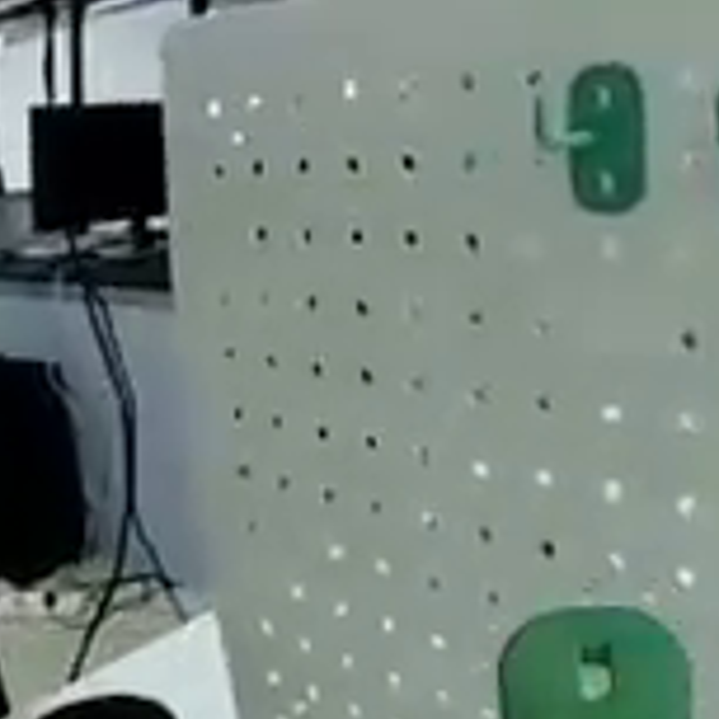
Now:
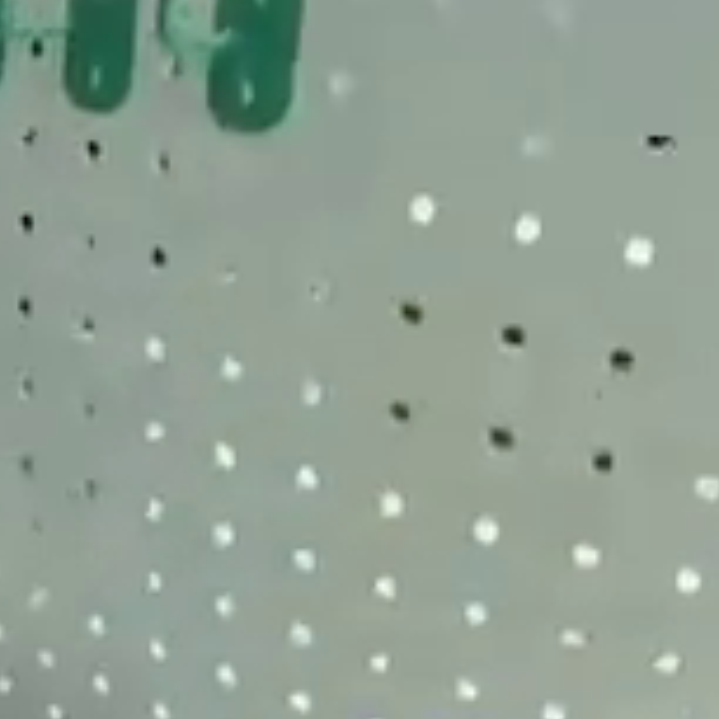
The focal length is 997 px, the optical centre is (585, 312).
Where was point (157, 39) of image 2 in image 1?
out of view
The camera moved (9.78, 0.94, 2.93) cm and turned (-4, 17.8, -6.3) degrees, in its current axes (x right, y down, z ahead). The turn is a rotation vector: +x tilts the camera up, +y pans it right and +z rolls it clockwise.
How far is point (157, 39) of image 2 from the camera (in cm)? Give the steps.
Same point in image 1: out of view, so can't triangulate
Estimated depth ≈ 23.7 cm
